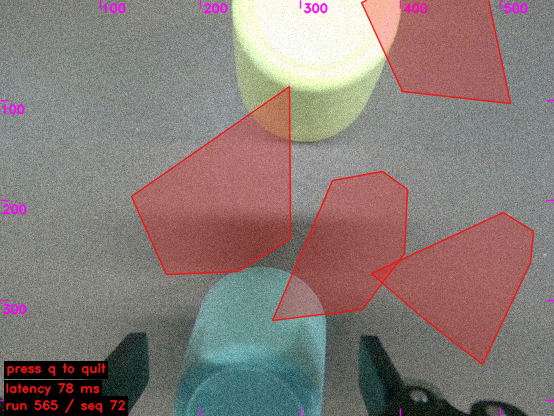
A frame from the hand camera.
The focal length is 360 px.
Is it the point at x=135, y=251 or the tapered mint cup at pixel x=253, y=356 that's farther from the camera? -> The point at x=135, y=251
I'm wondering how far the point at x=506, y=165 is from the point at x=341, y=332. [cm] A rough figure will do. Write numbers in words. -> Thirteen centimetres
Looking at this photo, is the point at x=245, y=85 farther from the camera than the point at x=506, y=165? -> Nope
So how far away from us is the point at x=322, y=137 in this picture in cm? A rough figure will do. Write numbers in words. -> Twenty centimetres
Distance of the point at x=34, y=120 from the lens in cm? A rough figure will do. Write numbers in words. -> Twenty-one centimetres
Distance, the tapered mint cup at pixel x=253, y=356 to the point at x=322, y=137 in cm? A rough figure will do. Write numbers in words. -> Twelve centimetres
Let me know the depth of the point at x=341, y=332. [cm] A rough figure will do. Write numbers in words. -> Twenty-one centimetres
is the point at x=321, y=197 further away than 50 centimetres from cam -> Nope
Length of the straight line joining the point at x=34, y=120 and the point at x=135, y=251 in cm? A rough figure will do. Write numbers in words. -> Nine centimetres
